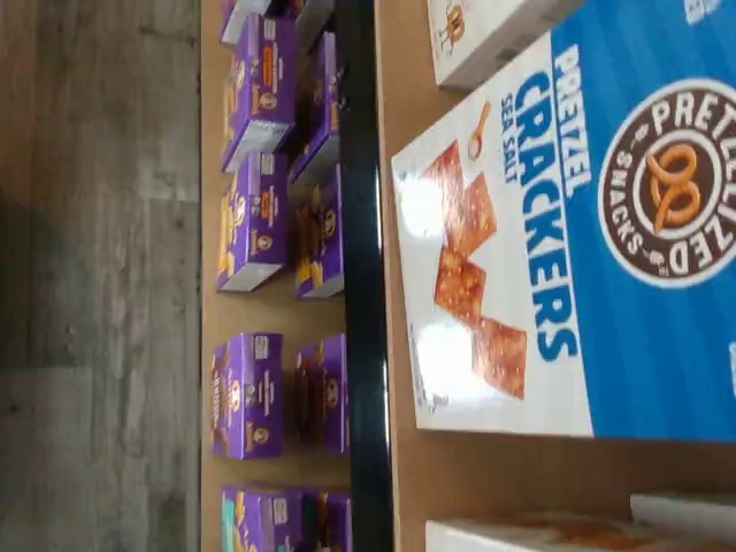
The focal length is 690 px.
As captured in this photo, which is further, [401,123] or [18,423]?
[18,423]

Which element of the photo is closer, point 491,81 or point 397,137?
point 491,81

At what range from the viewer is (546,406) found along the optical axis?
0.805ft

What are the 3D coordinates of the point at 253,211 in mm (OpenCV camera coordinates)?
(-145, -91, 810)

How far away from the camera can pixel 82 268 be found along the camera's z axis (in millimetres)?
983

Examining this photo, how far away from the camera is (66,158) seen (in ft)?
3.291

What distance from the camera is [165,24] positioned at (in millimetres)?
1102

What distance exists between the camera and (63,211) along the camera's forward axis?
988mm

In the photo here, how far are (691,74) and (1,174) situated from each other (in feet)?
3.243

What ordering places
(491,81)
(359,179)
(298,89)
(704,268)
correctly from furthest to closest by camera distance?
(298,89), (359,179), (491,81), (704,268)

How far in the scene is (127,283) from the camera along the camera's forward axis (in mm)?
1002

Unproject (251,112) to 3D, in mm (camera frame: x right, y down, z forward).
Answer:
(-152, -212, 836)

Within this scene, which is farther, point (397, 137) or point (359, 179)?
point (359, 179)

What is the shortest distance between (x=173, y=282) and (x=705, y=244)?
928 mm

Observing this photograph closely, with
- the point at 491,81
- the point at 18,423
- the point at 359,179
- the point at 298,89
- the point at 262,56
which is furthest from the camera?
the point at 298,89

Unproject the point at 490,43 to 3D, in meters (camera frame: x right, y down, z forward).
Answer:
(0.055, -0.120, 0.342)

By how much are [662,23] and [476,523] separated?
0.743 feet

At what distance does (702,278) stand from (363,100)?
261 millimetres

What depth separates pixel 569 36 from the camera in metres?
0.236

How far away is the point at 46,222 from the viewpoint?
977 millimetres

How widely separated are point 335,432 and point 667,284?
0.662 meters

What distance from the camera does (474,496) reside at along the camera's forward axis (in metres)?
0.351

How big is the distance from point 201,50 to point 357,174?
2.485 feet
